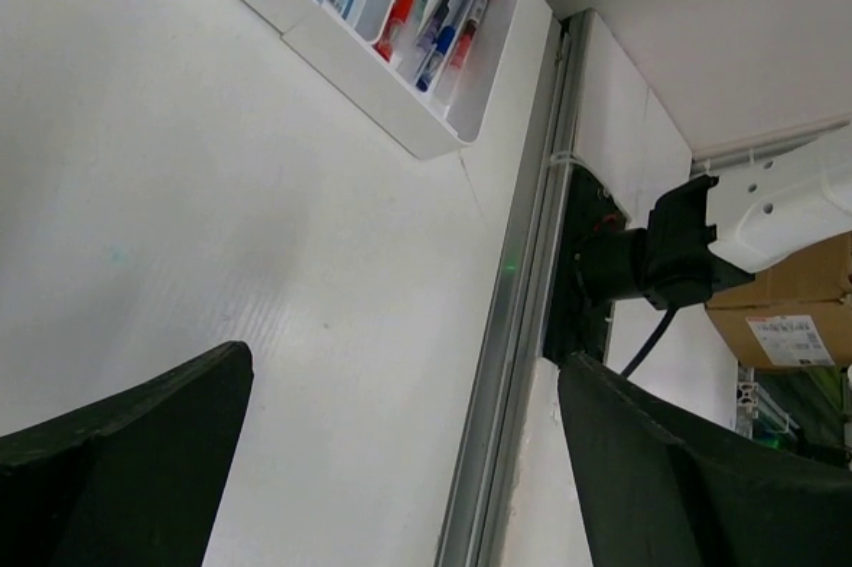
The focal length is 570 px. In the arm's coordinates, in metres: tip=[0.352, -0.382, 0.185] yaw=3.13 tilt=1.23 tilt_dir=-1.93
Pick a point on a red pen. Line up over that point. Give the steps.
Red pen: pixel (400, 10)
Going straight down, the gripper lands at: (167, 381)
Gap right in the image ~ 0.125 m
Gap up in the image ~ 0.259 m
Image right, in the arm's axes = (cos(yaw), sin(yaw)) = (cos(3.13), sin(3.13)) = (-1.000, 0.012)
Image up, in the arm's axes = (-sin(yaw), cos(yaw)) = (-0.012, -1.000)
Move = gap right * image right + gap up * image up = 0.125 * (-1.000, 0.012) + 0.259 * (-0.012, -1.000) = (-0.128, -0.258) m
New position = tip + move = (0.352, -0.382) + (-0.128, -0.258) = (0.224, -0.640) m
Length of the move = sqrt((-0.128)**2 + (-0.258)**2) = 0.288 m
Lined up to begin with (within 0.02 m)? 0.288 >= 0.02, so no
